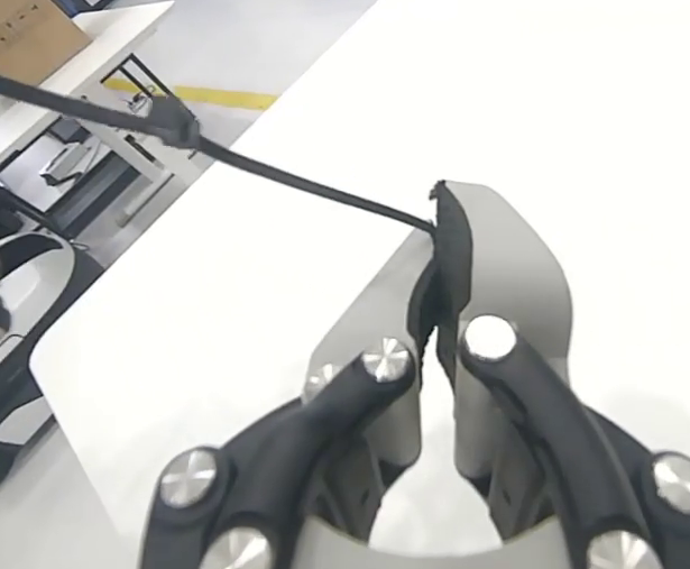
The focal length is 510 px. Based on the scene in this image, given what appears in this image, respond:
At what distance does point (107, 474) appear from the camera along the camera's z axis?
39.5cm

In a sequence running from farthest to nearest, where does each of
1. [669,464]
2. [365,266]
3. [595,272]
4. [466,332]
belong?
[365,266] > [595,272] > [466,332] > [669,464]

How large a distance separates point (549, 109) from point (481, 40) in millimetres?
142

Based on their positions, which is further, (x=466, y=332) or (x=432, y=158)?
(x=432, y=158)

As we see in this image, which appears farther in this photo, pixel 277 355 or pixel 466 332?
pixel 277 355

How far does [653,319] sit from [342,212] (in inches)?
9.71

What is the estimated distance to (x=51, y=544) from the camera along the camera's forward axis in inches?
61.80

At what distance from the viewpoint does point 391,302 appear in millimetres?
103

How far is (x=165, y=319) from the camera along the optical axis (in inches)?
18.00

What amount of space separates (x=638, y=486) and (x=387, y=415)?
39 mm

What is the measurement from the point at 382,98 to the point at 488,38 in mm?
116

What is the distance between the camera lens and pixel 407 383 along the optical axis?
0.08 m

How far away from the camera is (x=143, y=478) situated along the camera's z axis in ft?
1.23

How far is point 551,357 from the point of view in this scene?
89 millimetres

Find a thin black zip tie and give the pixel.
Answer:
[282, 181]

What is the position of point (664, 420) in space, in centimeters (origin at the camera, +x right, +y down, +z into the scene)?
(13.9, 6.0, 19.9)

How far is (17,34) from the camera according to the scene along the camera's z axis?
4.972ft

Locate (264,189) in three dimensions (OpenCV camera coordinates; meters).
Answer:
(-0.068, -0.091, 0.483)
